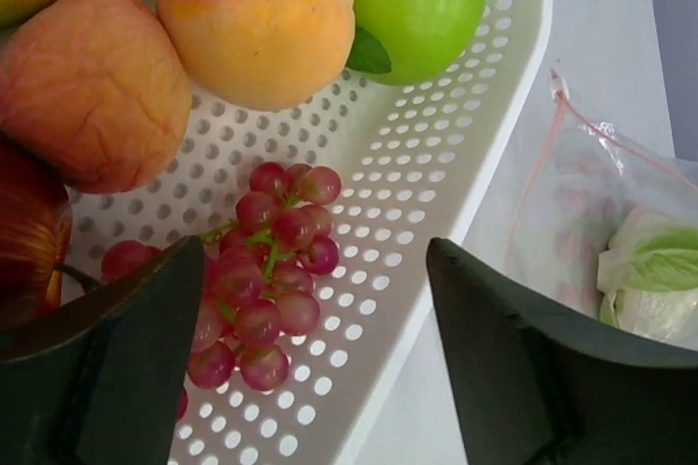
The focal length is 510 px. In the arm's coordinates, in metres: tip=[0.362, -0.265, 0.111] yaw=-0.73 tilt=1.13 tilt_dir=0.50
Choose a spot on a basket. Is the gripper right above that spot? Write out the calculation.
Basket: pixel (480, 131)
Where the gripper would land: (235, 255)
Offset right in the image ≈ 0.105 m
Offset up in the image ≈ 0.059 m
Image right, in the arm's axes = (cos(yaw), sin(yaw)) = (cos(-0.73), sin(-0.73)) = (0.745, -0.667)
Image up, in the arm's axes = (-sin(yaw), cos(yaw)) = (0.667, 0.745)
Move = offset right × image right + offset up × image up = 0.105 × (0.745, -0.667) + 0.059 × (0.667, 0.745) = (0.118, -0.026) m
New position = tip + move = (0.362, -0.265) + (0.118, -0.026) = (0.480, -0.291) m
Length of the move = √(0.118² + (-0.026)²) = 0.121 m
Lined up (within 0.02 m)? 0.121 ≥ 0.02, so no
